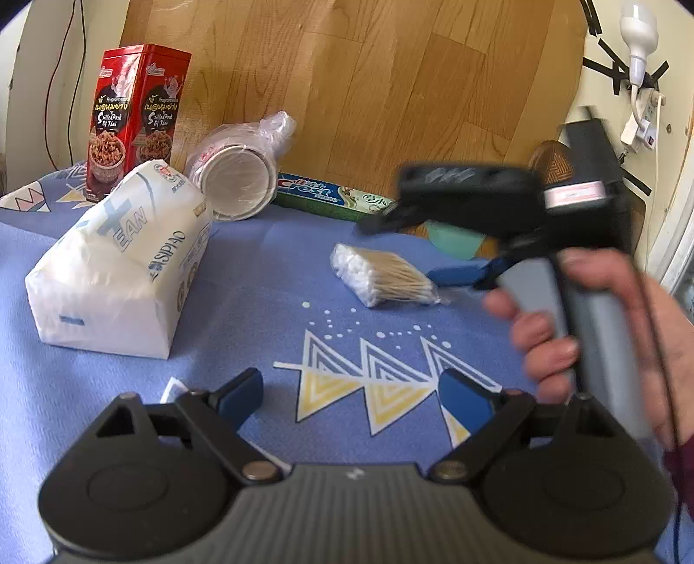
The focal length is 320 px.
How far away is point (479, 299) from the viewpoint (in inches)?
12.16

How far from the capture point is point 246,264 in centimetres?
24.5

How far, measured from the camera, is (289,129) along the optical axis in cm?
33.3

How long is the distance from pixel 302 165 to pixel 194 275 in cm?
29.8

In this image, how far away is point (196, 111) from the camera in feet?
1.271

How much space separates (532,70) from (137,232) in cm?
54.7

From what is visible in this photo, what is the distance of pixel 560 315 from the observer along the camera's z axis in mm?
146

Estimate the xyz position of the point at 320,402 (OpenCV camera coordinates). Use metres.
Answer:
(-0.017, 0.052, 0.154)

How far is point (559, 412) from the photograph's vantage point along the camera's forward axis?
0.259 feet

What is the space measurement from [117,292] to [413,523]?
0.141m

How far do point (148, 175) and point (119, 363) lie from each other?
111 millimetres

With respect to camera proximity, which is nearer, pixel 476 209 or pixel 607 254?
pixel 607 254

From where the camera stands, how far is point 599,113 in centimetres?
38.1

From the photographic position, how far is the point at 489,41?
0.333 metres

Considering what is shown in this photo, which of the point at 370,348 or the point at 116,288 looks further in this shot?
the point at 370,348

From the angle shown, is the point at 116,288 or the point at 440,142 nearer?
the point at 116,288

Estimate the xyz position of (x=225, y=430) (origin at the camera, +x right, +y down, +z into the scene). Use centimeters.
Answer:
(-3.3, 3.3, 7.2)

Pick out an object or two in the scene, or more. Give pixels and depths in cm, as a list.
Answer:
- white tissue pack [117,265]: 11.5 cm
